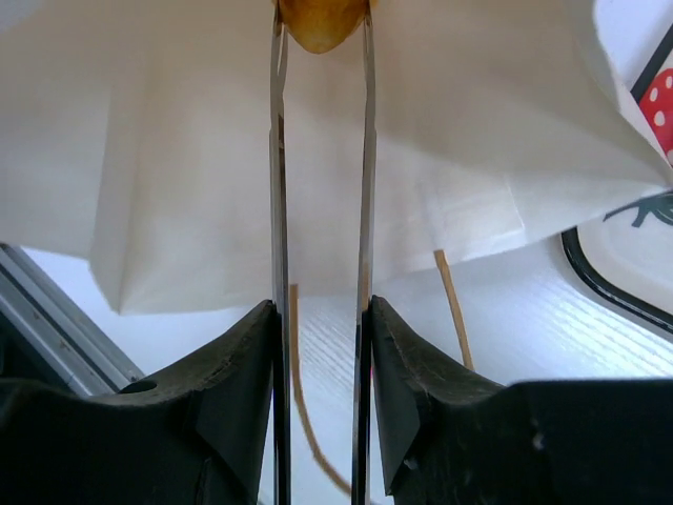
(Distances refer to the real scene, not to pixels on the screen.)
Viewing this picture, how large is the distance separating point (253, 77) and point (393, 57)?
0.08 meters

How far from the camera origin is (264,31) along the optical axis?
9.57 inches

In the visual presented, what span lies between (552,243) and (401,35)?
0.474 ft

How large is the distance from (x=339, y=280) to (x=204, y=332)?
10.9cm

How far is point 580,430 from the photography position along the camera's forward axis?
3.2cm

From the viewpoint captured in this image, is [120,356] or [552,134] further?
[120,356]

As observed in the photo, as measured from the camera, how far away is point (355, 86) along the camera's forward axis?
0.24 m

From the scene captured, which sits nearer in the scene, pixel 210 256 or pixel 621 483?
pixel 621 483

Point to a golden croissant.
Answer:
[321, 19]

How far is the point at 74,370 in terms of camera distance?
319 millimetres

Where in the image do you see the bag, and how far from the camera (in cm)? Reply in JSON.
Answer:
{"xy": [179, 158], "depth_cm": 25.7}

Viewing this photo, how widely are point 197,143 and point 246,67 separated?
55mm

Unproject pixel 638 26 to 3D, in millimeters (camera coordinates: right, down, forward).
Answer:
(172, -131, 235)

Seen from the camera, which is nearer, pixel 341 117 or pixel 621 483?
pixel 621 483

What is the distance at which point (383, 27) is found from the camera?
0.749 feet

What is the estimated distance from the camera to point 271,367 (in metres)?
0.12

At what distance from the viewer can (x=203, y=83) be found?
0.25m

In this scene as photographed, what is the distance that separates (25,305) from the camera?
1.118 ft

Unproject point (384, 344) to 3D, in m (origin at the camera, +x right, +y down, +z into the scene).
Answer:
(0.011, 0.022, 0.102)
